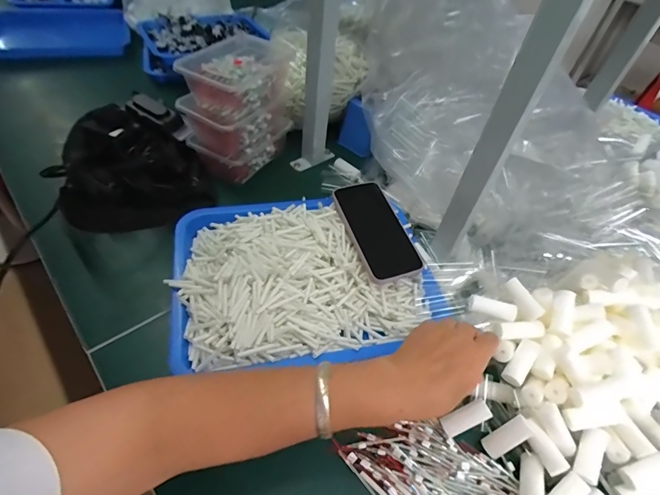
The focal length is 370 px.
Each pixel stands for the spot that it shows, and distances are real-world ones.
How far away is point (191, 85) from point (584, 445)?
0.624 meters

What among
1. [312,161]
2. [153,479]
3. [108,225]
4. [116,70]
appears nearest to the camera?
[153,479]

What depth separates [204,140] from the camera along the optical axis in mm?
572

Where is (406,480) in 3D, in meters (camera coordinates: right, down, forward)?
(0.073, 0.222, 0.349)

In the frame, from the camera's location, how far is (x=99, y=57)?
72.2 centimetres

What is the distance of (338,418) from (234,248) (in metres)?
0.238

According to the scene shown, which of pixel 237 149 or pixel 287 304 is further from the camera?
pixel 237 149

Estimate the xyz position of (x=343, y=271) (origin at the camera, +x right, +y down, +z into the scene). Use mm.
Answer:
(17, 32, 476)

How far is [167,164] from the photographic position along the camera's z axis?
1.745ft

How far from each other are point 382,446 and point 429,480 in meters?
0.052

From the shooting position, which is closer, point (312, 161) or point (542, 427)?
point (542, 427)

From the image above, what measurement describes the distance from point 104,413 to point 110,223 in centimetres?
31.1

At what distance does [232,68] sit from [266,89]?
0.056m

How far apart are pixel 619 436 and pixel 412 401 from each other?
0.737ft

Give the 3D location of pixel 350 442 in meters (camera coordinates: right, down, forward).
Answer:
(0.020, 0.196, 0.366)

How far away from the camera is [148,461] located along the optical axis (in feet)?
0.861

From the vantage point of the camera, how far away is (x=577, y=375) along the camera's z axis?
0.382 m

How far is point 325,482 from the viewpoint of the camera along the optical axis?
0.348 meters

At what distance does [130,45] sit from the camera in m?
0.738

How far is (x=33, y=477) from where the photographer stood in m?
0.197

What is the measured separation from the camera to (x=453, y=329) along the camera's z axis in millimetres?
361

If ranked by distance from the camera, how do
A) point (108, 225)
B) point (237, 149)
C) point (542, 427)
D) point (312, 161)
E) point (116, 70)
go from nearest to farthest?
1. point (542, 427)
2. point (108, 225)
3. point (237, 149)
4. point (312, 161)
5. point (116, 70)

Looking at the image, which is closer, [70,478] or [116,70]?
[70,478]
